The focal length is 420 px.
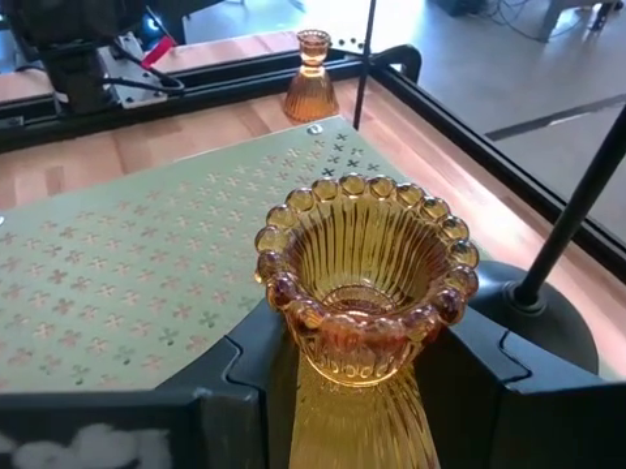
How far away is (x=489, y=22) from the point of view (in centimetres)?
301.8

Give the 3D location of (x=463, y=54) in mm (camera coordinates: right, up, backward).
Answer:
(951, 1138, -2645)

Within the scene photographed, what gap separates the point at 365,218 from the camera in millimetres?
93

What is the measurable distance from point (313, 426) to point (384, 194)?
0.057m

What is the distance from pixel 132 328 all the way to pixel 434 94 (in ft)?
7.800

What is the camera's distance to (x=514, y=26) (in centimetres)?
298.1

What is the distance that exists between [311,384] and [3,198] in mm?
422

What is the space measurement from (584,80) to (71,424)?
3047 millimetres

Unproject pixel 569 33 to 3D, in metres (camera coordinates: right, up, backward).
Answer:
(1.803, 1.416, -2.920)

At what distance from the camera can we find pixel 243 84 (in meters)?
0.531

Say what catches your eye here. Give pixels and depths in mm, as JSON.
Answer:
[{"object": "amber candle stick holder", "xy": [364, 280], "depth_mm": 102}]

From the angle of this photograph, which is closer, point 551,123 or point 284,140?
point 284,140

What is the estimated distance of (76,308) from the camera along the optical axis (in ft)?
0.544

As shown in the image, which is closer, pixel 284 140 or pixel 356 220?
pixel 356 220

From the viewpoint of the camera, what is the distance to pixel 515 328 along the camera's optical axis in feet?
0.474

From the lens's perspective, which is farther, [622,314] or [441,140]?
[441,140]

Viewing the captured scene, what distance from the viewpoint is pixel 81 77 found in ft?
1.464

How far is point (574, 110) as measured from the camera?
7.254 feet
